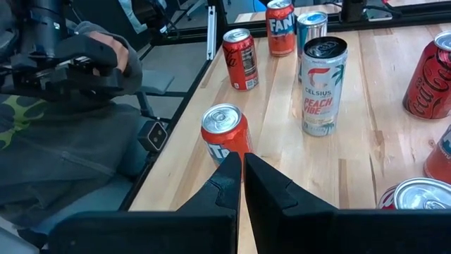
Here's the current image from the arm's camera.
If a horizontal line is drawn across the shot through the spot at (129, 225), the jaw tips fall above it.
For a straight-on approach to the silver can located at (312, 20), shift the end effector 6 inches right and 3 inches up.
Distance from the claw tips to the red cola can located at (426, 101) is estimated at 15 inches.
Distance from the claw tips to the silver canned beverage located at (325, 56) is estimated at 10 inches.
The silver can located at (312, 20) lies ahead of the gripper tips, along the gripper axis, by 14 inches.
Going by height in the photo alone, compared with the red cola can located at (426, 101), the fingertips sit lower.
